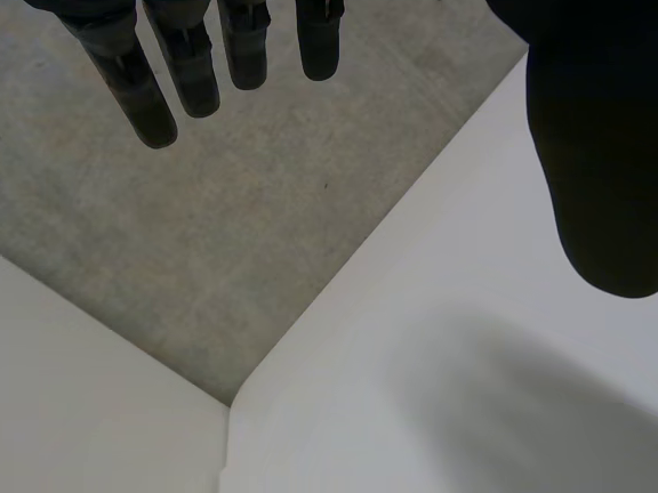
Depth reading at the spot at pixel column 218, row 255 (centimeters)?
65.6 centimetres.
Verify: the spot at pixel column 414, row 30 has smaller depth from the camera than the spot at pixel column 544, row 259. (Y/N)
N.
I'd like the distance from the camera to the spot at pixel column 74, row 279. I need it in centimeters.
62.7 centimetres.
